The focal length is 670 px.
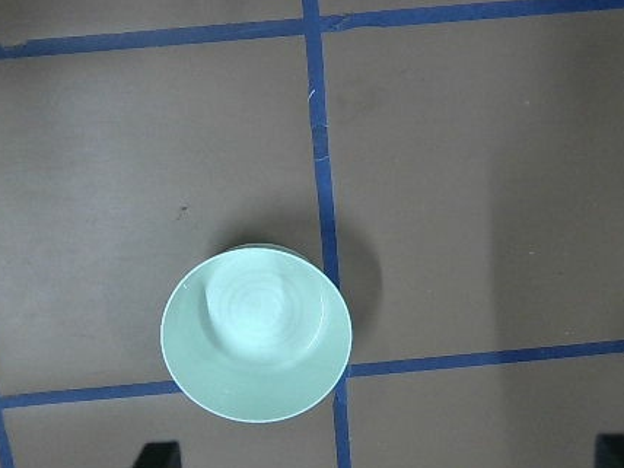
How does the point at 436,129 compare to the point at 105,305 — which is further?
the point at 105,305

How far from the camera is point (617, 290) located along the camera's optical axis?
46.3 centimetres

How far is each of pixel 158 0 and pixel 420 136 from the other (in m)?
0.182

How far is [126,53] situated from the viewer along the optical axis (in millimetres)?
413

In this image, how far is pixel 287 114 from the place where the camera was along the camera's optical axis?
42.5 centimetres

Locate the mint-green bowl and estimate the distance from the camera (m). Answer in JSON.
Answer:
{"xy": [254, 334], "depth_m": 0.469}

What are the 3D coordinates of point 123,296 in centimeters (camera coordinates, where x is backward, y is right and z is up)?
(-46.3, -12.7, -4.2)

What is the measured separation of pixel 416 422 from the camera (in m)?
0.494

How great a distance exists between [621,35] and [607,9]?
19mm

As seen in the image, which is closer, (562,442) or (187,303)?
(187,303)

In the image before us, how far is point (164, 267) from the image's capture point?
45.6cm

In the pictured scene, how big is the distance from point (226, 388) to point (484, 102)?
253 millimetres

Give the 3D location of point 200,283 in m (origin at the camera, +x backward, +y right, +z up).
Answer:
(-0.449, -0.073, -0.032)

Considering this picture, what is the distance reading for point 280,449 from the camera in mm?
500

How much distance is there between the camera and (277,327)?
46.7 centimetres

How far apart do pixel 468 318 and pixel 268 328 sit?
0.455 feet

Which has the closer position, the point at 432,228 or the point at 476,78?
the point at 476,78

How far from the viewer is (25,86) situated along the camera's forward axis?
1.376ft
